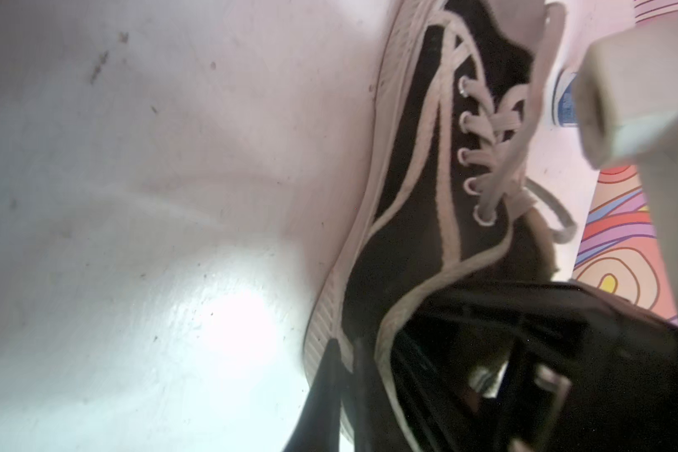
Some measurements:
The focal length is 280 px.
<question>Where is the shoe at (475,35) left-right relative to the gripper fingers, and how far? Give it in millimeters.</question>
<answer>62 right</answer>
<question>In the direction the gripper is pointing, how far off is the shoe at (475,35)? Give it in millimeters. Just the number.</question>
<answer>88</answer>
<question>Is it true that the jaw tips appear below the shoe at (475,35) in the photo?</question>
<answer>yes</answer>
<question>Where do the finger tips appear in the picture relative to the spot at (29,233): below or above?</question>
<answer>below</answer>
